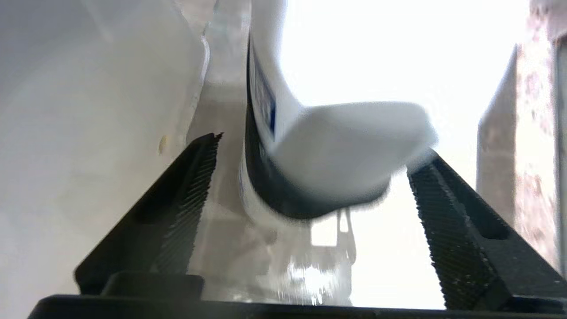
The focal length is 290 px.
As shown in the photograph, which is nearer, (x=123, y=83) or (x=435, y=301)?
(x=123, y=83)

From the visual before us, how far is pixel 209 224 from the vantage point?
0.842 ft

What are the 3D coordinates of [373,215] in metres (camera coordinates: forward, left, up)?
(0.282, -0.087, -0.055)

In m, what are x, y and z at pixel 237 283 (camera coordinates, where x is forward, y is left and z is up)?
(0.245, 0.041, -0.106)

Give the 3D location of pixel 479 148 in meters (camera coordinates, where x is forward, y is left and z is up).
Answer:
(0.327, -0.225, 0.014)

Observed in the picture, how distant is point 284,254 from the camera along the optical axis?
0.850 ft

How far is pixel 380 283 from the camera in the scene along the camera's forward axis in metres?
0.26

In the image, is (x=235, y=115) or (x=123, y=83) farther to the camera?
(x=235, y=115)

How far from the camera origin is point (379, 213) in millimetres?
284

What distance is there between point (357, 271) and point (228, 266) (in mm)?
118

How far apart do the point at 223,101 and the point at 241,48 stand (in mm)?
77

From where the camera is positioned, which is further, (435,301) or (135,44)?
(435,301)

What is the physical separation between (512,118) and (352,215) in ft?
0.69

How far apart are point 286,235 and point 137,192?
0.438 ft

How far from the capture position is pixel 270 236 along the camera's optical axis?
262 millimetres

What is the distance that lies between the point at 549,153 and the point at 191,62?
38.7 centimetres

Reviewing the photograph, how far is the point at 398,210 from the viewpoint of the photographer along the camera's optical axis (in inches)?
11.37

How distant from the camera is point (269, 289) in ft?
0.81

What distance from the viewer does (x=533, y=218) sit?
27.1cm

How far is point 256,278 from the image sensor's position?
249mm

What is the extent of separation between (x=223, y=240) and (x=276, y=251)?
48 mm
